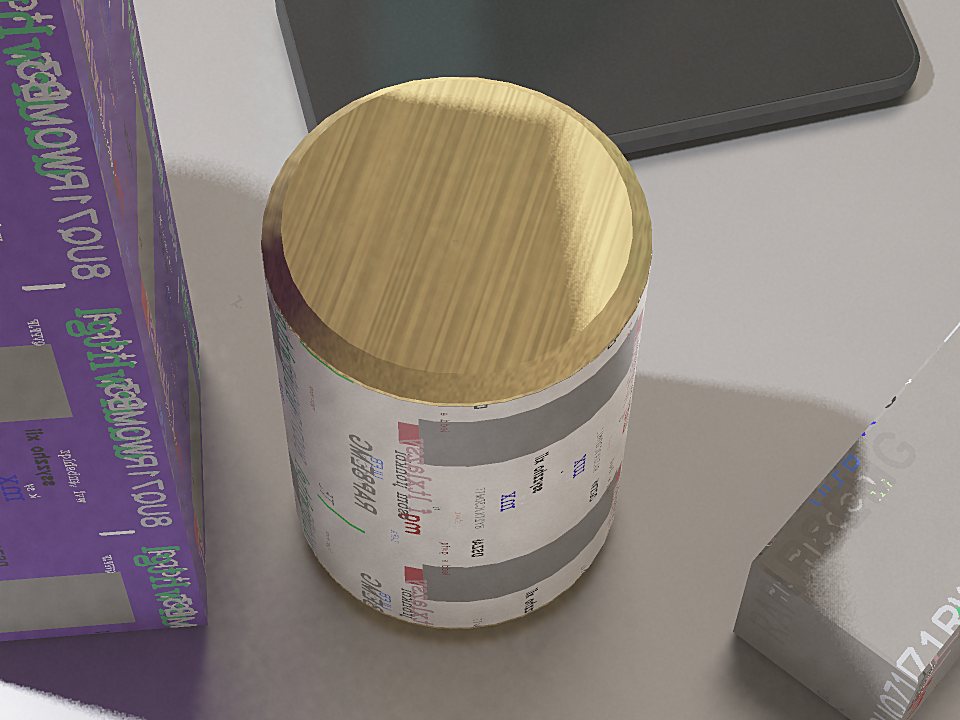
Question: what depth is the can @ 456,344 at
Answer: Along the camera's viewing axis, the can @ 456,344 is 15.9 inches out.

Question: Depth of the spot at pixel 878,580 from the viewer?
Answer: The spot at pixel 878,580 has a depth from the camera of 18.1 inches.

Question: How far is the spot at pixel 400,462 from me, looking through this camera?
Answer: The spot at pixel 400,462 has a depth from the camera of 16.7 inches.

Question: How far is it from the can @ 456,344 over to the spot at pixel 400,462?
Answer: The can @ 456,344 and the spot at pixel 400,462 are 1.3 inches apart.

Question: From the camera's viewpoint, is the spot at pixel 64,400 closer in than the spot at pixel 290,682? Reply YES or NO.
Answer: YES

